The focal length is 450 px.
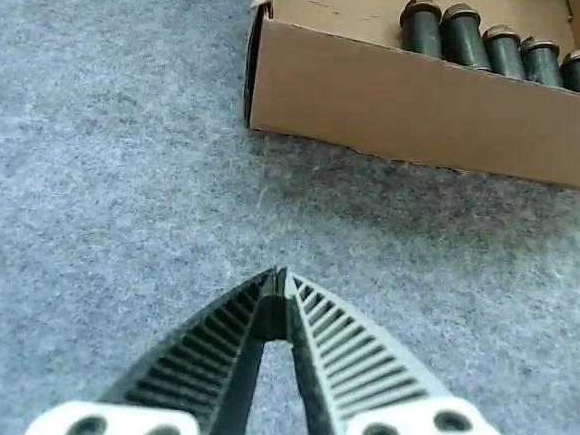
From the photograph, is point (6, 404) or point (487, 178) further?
point (487, 178)

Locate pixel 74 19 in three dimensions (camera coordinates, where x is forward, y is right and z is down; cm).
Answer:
(20.7, -9.8, -9.0)

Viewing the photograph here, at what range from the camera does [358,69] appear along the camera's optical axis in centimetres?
15.1

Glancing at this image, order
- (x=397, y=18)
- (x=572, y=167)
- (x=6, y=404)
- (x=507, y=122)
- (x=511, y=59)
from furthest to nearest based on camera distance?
(x=397, y=18)
(x=511, y=59)
(x=572, y=167)
(x=507, y=122)
(x=6, y=404)

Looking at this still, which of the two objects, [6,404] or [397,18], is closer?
[6,404]

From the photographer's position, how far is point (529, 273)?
18.9 cm

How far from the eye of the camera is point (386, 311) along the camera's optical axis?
0.173m

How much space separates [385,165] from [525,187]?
0.220ft

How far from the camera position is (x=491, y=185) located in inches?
8.02

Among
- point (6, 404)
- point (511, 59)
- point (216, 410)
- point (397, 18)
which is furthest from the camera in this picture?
point (397, 18)

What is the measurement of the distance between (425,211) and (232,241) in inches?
3.30

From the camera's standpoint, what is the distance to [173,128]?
0.191 meters

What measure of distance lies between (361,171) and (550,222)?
0.088 meters

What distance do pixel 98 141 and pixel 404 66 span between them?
4.79 inches

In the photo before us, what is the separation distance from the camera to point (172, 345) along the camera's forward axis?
9.6 cm

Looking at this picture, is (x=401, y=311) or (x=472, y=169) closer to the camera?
(x=401, y=311)

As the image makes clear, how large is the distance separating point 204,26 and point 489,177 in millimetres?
152

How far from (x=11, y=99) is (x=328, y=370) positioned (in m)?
0.172

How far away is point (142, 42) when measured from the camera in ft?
0.679

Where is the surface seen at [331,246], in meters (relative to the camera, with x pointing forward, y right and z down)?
(0.180, 0.017, 0.012)

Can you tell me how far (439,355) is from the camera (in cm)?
16.9

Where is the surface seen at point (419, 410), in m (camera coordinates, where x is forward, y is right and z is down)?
(0.076, 0.022, 0.033)

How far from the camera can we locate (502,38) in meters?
0.222
